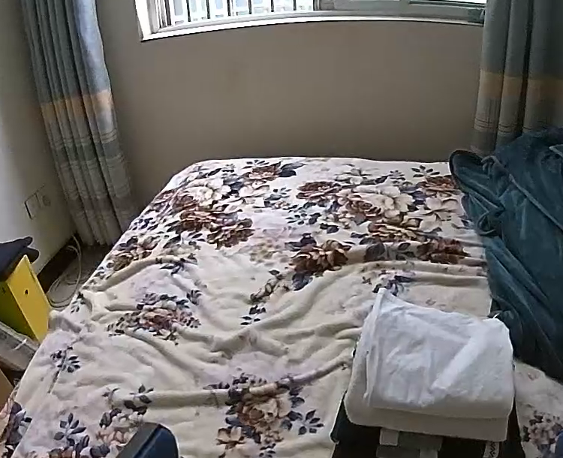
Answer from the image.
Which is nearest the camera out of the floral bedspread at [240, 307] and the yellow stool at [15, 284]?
That's the floral bedspread.
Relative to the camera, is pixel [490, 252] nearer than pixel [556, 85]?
yes
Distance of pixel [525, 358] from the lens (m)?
The camera is 0.84 m from pixel [525, 358].
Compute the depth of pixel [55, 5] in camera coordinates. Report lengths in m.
The camera is 1.54 m from pixel [55, 5].
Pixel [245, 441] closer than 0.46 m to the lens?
no
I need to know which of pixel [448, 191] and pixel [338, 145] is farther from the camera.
Pixel [338, 145] is the more distant one.
